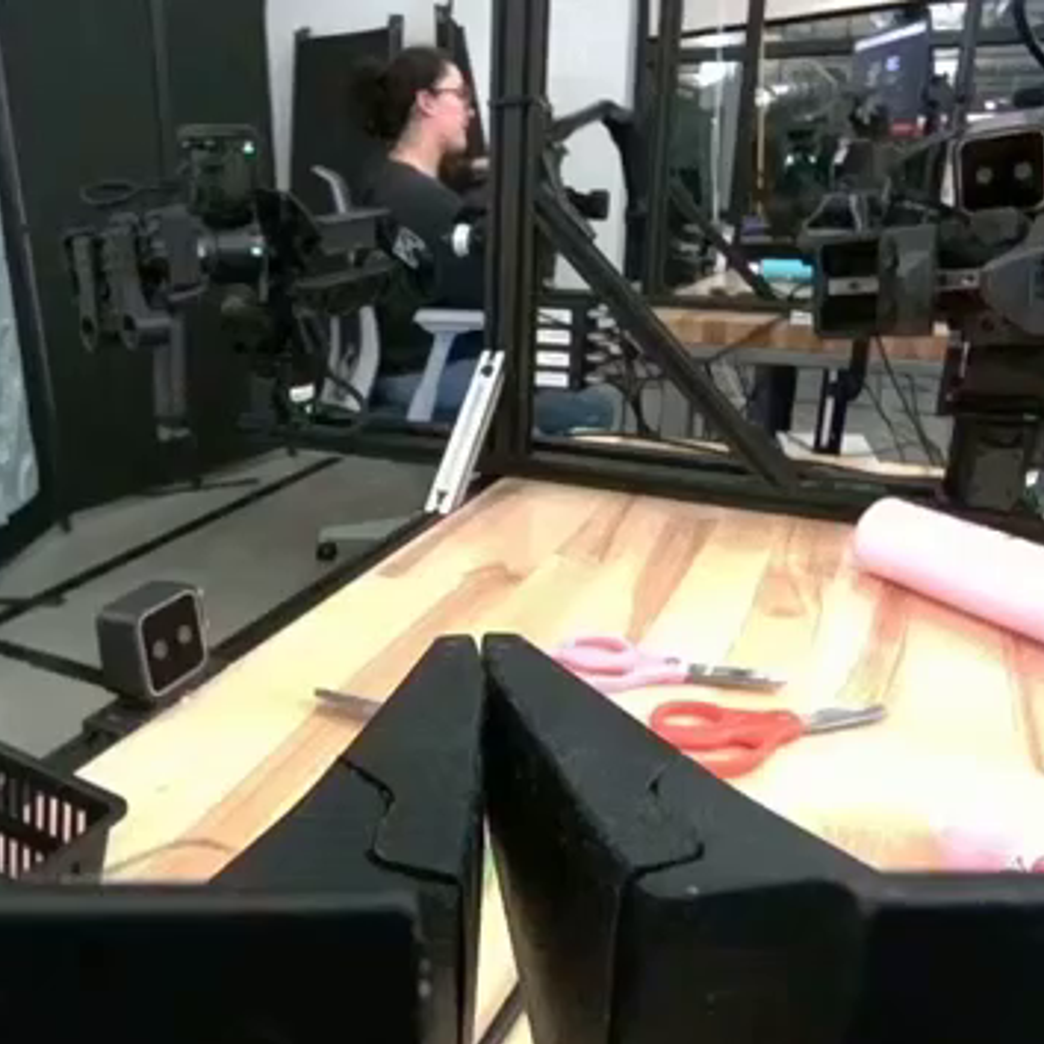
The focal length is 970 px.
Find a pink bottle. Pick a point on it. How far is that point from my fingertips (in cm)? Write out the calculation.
Where the fingertips would meet: pixel (499, 689), depth ≈ 10.9 cm
Pink bottle: pixel (1010, 579), depth ≈ 52.4 cm
Forward = object depth − fingertip depth = 52.4 − 10.9 = 41.5 cm
Right of the fingertips ≈ 32.1 cm
Down from the fingertips ≈ 1.1 cm
Distance = √(forward² + right² + down²) = √(41.5² + 32.1² + 1.1²) = 52.5 cm
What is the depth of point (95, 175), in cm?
283.3
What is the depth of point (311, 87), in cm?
389.2
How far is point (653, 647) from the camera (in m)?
0.524
